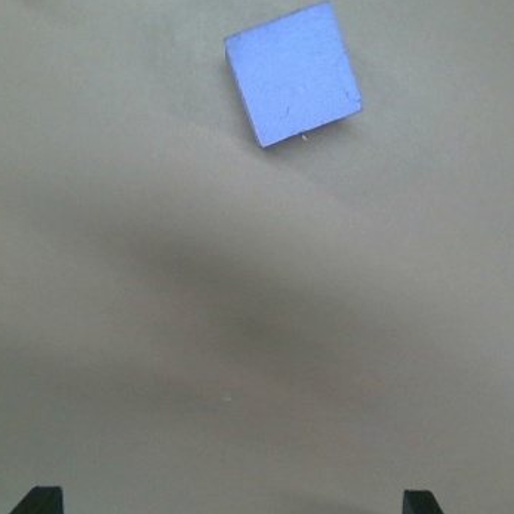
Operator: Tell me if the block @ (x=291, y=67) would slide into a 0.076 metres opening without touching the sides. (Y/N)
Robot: Y
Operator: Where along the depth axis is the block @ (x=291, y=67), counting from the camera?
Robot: 0.296 metres
